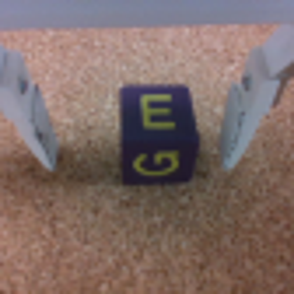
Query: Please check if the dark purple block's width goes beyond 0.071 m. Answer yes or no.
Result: No
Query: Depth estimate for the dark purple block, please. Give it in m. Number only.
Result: 0.154
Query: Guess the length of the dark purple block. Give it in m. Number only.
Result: 0.044
